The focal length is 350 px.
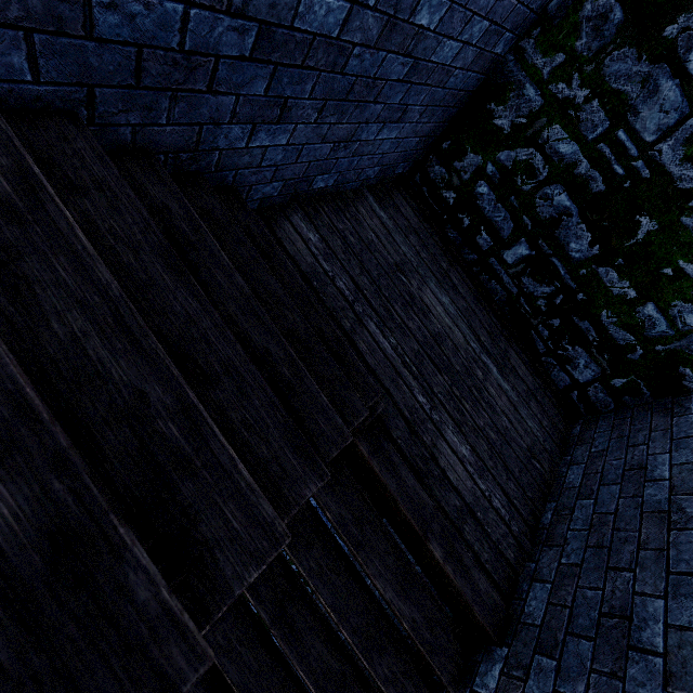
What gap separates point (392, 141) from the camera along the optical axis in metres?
3.61

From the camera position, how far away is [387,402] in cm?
301

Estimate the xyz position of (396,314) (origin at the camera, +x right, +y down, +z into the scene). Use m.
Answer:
(0.52, -0.33, 3.55)

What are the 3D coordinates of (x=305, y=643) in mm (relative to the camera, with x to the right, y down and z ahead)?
(-290, 2124, 2477)

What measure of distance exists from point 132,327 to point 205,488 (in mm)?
557

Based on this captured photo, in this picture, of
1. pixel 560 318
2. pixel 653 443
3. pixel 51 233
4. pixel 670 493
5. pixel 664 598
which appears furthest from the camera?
pixel 560 318

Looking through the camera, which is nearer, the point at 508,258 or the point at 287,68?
the point at 287,68

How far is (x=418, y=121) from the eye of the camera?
3.59 metres

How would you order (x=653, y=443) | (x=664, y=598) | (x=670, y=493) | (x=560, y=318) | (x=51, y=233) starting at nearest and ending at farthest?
(x=51, y=233) < (x=664, y=598) < (x=670, y=493) < (x=653, y=443) < (x=560, y=318)

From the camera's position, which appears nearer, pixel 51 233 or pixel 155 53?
pixel 51 233

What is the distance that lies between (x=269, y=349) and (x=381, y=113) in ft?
8.17

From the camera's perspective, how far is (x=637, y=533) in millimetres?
2721

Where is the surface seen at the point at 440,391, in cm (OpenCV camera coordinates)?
(93, 44, 343)

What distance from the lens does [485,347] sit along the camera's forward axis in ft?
13.7

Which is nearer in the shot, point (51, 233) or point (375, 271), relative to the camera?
point (51, 233)

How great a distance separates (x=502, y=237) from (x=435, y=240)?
2.65 feet

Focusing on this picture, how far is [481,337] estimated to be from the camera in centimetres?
421

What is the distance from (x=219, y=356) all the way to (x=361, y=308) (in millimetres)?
2049

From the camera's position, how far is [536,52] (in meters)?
3.36

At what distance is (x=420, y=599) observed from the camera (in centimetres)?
265

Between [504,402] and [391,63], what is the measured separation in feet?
11.0

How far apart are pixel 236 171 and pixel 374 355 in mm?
1826

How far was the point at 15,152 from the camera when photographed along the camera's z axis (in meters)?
1.13
